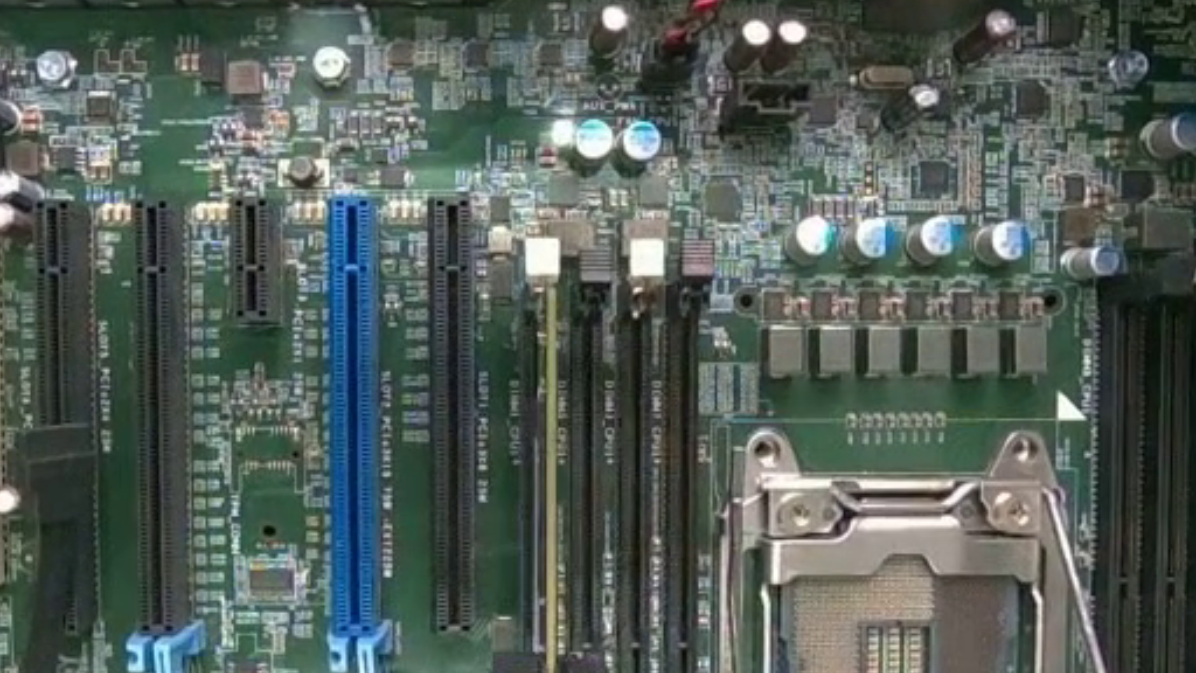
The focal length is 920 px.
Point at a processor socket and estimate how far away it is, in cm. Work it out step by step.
Location: (895, 636)
Opposite edges: (723, 635), (1068, 638)
Size in the image = √((1068 - 723)² + (638 - 635)²) = 345 px
Actual size ≈ 7.6 cm
Distance from the camera = focal length × actual size / size in the image = 920 × 7.6 / 345 = 20.3 cm
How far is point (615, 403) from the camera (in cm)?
19.6
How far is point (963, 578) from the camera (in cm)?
19.7
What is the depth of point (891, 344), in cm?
19.1
